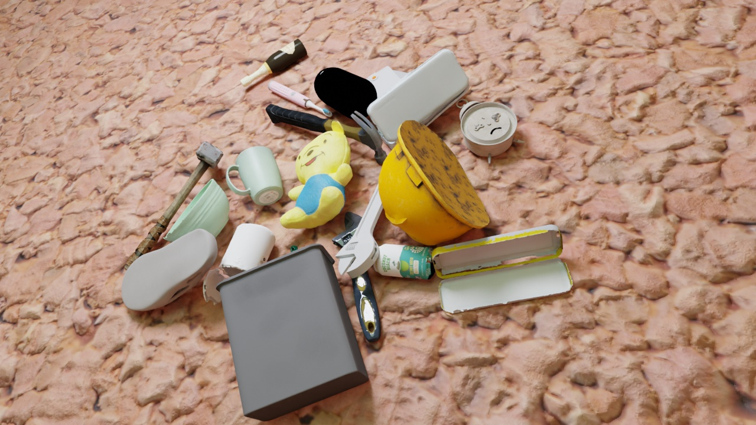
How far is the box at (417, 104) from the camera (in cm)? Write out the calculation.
Edge pixels: (369, 117), (460, 65)
Actual size across the view ≈ 20.8 cm
Size in the image = √((460 − 369)² + (117 − 65)²) = 105 px
Focal length ≈ 540 px
Depth = focal length × actual size / size in the image = 540 × 20.8 / 105 = 107.0 cm
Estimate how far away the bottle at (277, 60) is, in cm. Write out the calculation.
Edge pixels: (243, 85), (304, 45)
Actual size across the view ≈ 18.6 cm
Size in the image = √((304 − 243)² + (85 − 45)²) = 73 px
Depth = focal length × actual size / size in the image = 540 × 18.6 / 73 = 137.6 cm
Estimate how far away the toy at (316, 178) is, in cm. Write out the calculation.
Edge pixels: (337, 121), (308, 228)
Actual size across the view ≈ 21.9 cm
Size in the image = √((337 − 308)² + (228 − 121)²) = 111 px
Depth = focal length × actual size / size in the image = 540 × 21.9 / 111 = 106.5 cm
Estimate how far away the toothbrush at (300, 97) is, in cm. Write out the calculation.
Edge pixels: (268, 83), (332, 115)
Actual size across the view ≈ 16.9 cm
Size in the image = √((332 − 268)² + (115 − 83)²) = 72 px
Depth = focal length × actual size / size in the image = 540 × 16.9 / 72 = 126.8 cm
